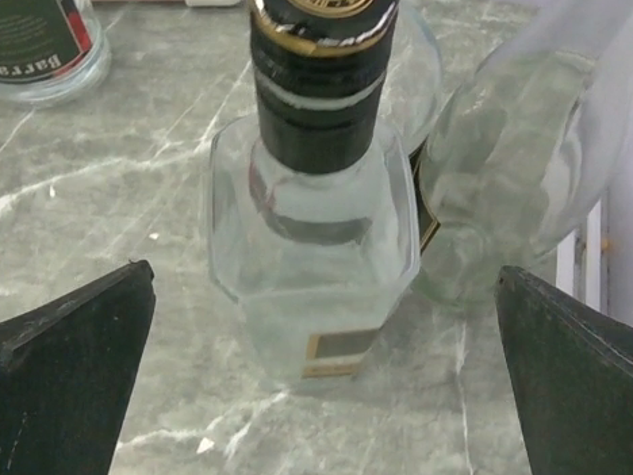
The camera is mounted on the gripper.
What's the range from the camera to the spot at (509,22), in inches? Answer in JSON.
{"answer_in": 18.6}
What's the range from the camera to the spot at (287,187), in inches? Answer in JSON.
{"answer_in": 6.0}
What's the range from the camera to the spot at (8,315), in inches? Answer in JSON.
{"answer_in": 14.3}
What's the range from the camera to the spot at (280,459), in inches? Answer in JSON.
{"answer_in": 13.3}
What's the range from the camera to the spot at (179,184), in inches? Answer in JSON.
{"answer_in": 15.8}
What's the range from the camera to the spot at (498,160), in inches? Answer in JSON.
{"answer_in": 9.4}
